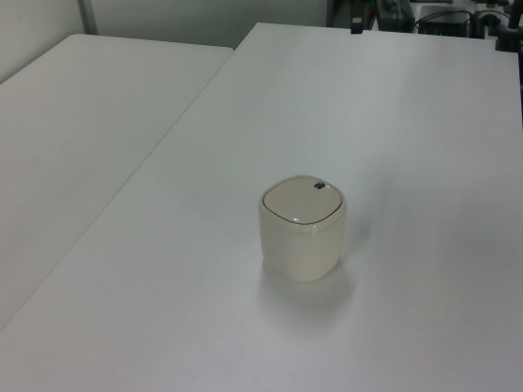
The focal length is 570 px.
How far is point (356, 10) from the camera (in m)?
1.025
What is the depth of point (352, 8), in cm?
100.6
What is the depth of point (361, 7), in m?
1.000
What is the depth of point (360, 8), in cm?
100.3
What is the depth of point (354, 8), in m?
1.005
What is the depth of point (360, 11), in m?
1.024
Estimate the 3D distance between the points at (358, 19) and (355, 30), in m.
0.022
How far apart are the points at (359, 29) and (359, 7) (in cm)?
6.7
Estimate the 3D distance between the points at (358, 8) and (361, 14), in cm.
2.3
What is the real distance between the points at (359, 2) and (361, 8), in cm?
2.1
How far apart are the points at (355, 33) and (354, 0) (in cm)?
10.0
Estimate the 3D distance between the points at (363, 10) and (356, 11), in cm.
1.9
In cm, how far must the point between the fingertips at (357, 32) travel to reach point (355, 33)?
0.9
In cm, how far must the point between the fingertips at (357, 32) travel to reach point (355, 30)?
1.9
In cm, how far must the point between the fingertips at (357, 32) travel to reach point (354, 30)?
1.9
